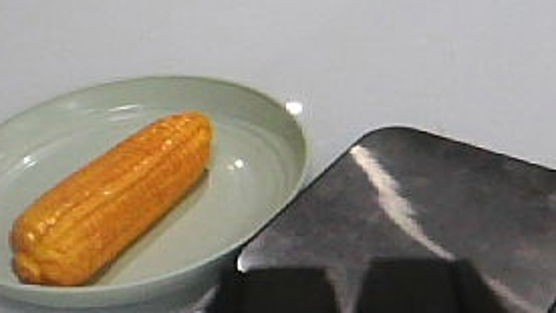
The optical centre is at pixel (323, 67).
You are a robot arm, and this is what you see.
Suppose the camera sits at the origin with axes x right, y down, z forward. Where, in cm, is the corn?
(-11.2, 7.2, 46.7)
